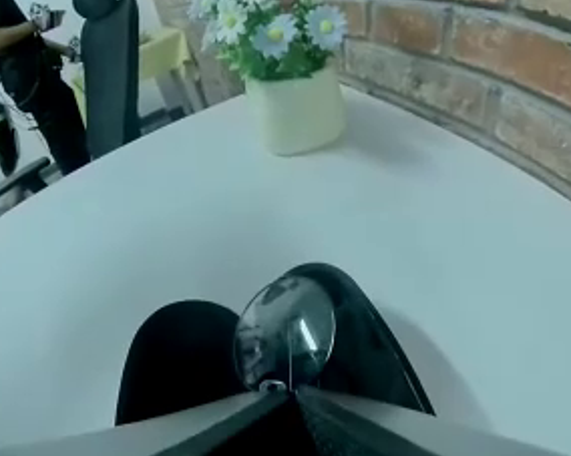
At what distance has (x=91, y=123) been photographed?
86.3 centimetres

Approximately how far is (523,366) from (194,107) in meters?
1.87

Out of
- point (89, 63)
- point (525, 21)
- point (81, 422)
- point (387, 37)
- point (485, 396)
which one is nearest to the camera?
point (485, 396)

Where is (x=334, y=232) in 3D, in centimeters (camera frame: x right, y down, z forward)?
(3.9, 0.3, 23.9)

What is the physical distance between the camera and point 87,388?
175 millimetres

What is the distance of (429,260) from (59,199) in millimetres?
439

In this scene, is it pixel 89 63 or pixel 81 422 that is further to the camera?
pixel 89 63

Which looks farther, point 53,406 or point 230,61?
point 230,61

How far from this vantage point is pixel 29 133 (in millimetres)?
1948

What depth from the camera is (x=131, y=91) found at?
0.61 meters

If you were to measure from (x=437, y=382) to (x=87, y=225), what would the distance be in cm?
35.2

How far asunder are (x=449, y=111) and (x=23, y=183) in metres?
1.15

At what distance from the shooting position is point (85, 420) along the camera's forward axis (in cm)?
15.9

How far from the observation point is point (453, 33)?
24.9 cm

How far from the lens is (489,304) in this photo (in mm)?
173

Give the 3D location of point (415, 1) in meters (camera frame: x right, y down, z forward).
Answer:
(0.135, -0.242, 0.266)

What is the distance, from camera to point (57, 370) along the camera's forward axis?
0.615ft
